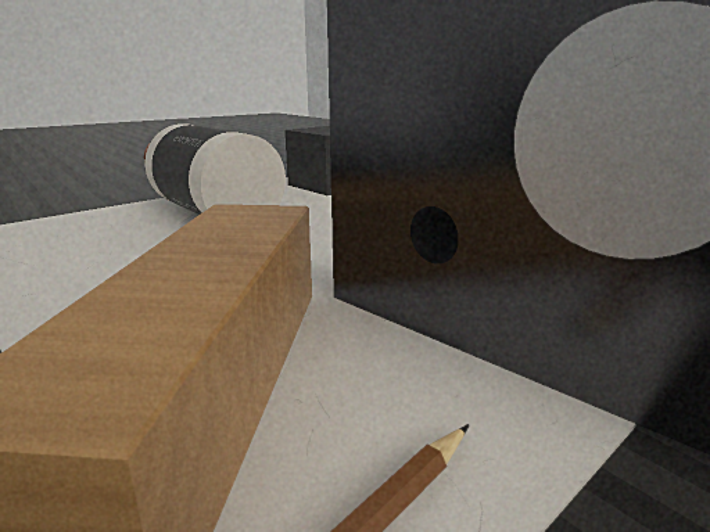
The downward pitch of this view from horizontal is 21°.
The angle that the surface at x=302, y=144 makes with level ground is 90°.
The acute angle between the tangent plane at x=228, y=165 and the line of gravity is 0°.
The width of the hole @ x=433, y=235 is 19 millimetres.
